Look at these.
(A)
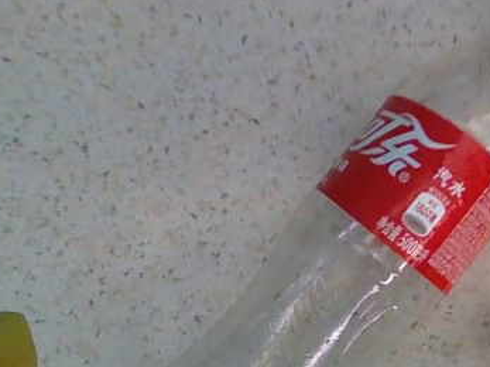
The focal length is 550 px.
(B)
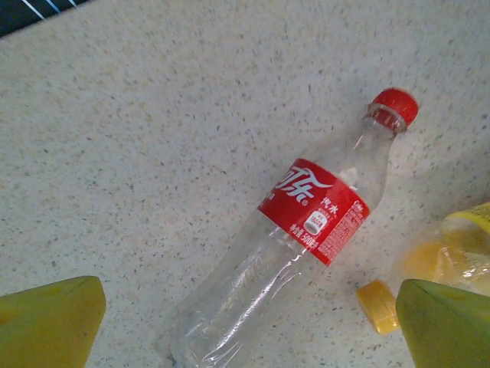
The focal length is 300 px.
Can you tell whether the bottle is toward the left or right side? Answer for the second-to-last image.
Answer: Right
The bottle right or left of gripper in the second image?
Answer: Right
